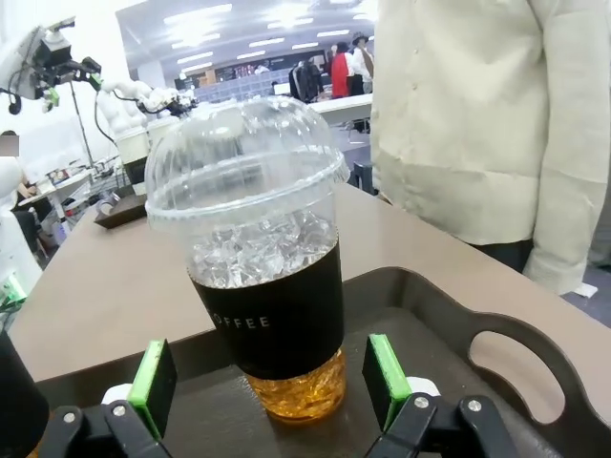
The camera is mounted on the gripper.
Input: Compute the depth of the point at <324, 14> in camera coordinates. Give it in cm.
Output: ~532.1cm.
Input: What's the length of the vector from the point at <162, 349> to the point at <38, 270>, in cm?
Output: ~96.2cm.
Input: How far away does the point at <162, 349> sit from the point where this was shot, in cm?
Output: ~11.5cm.
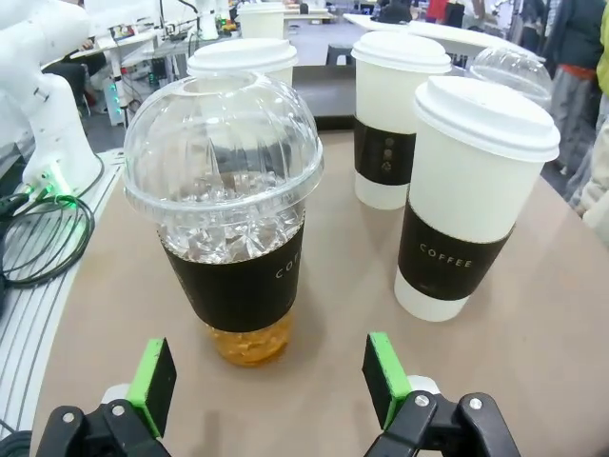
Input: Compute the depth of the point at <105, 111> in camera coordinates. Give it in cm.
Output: ~285.8cm.
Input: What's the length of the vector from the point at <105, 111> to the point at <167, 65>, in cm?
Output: ~134.5cm.
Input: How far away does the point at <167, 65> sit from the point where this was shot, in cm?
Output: ~201.5cm.
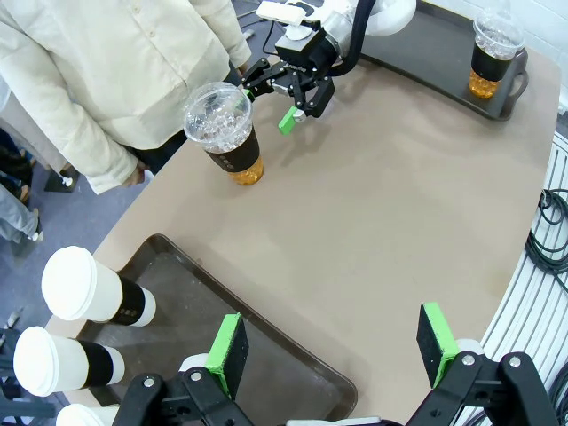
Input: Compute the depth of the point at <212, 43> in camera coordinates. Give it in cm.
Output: ~61.6cm.
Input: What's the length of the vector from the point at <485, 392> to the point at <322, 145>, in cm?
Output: ~47.4cm.
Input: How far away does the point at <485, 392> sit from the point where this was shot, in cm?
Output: ~7.8cm.
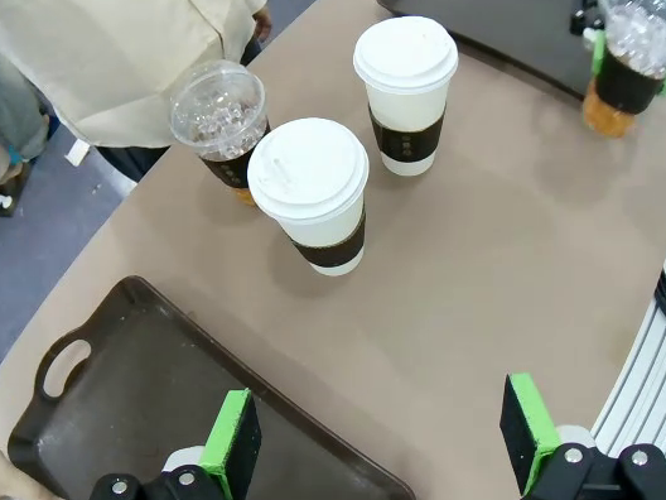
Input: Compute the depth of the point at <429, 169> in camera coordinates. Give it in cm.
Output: ~50.3cm.
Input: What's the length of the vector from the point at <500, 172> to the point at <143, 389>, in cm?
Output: ~46.0cm.
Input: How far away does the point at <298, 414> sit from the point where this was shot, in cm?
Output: ~40.0cm.
